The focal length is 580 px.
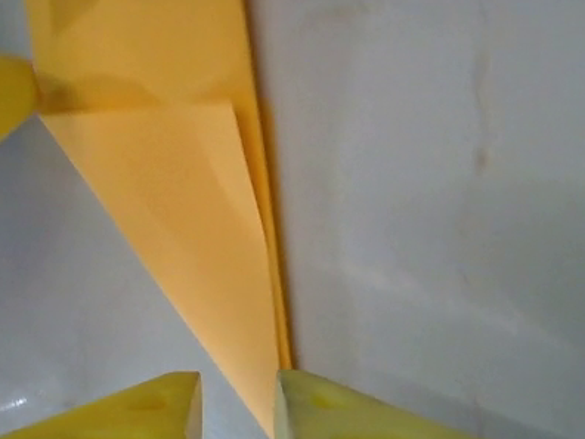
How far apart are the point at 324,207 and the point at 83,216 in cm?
9.8

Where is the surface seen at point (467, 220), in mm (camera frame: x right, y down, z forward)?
(32, 0, 111)

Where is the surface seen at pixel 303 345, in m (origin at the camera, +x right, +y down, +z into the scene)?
(0.002, 0.030, 0.144)

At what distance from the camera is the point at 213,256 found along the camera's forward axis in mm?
154

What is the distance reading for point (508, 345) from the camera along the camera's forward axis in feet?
0.369

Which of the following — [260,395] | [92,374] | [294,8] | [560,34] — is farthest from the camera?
[92,374]

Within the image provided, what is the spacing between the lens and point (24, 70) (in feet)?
0.506

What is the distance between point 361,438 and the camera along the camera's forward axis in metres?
0.074

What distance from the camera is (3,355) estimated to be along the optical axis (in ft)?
0.860

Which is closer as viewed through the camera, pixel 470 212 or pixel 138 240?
pixel 470 212

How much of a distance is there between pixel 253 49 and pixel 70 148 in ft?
0.277

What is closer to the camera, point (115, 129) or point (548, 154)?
point (548, 154)

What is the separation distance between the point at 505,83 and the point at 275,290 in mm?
71

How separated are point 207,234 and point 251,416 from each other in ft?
0.171

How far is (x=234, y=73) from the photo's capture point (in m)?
0.133

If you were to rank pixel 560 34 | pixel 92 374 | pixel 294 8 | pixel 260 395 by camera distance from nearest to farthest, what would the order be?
pixel 560 34 < pixel 294 8 < pixel 260 395 < pixel 92 374

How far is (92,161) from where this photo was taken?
6.97 inches

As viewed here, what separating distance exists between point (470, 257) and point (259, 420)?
8.0 cm

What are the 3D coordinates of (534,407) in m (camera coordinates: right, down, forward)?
(0.044, 0.034, 0.113)

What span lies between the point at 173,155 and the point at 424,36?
0.075 meters

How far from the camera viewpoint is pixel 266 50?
127 millimetres

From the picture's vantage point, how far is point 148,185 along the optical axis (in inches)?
6.42

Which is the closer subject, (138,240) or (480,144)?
(480,144)
